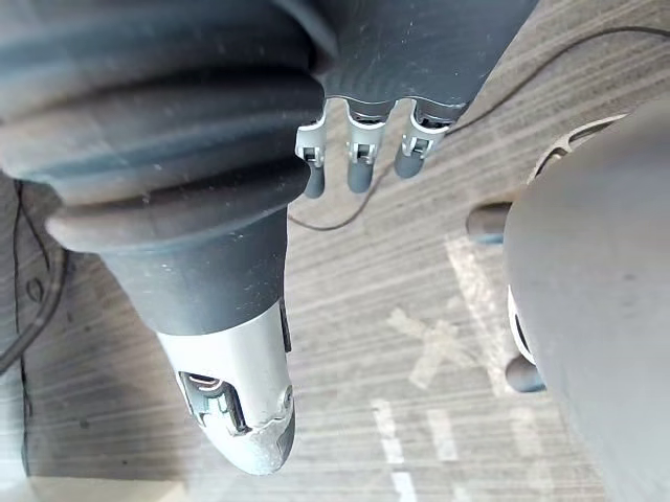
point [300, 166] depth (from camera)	0.06m
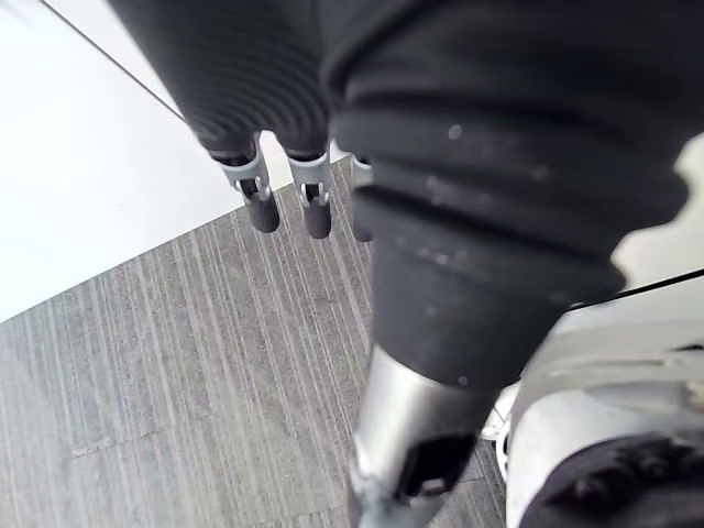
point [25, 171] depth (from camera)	0.48m
